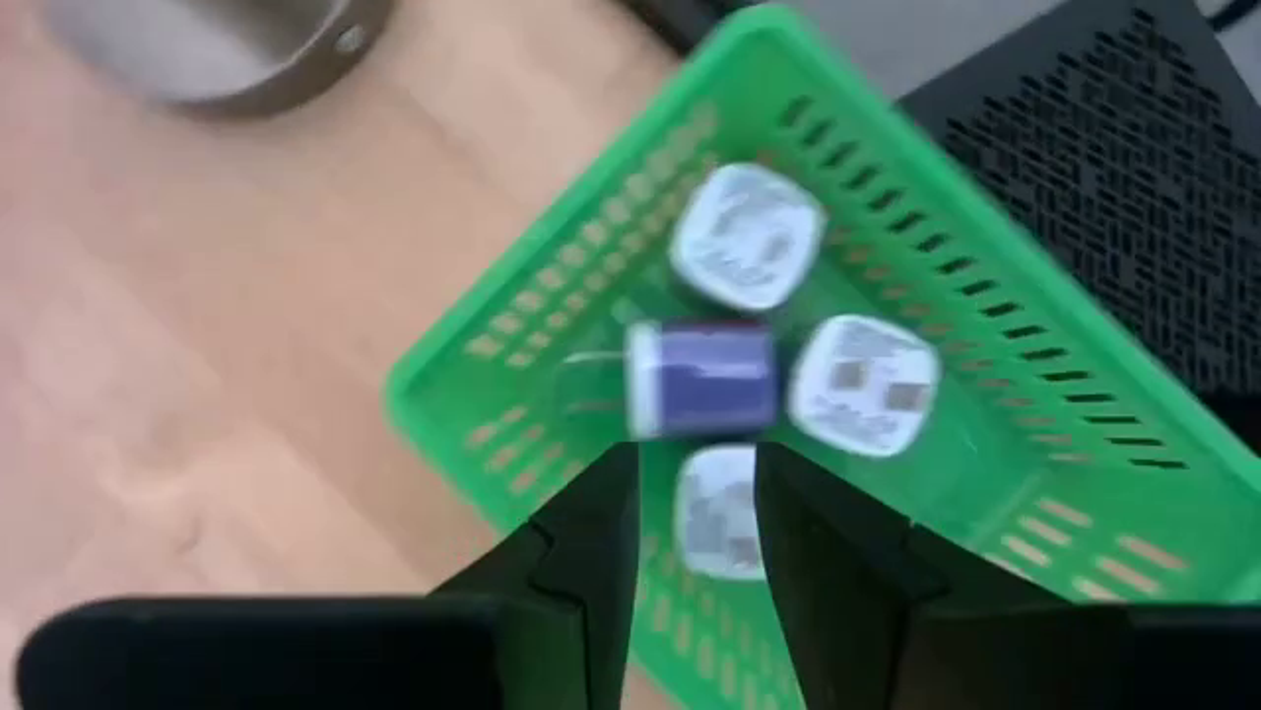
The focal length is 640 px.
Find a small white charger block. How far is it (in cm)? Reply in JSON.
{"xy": [751, 225], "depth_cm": 14.3}
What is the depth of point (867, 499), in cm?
8.1
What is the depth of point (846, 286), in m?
0.177
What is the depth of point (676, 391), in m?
0.149
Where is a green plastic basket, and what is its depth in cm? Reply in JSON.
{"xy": [1070, 470], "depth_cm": 16.9}
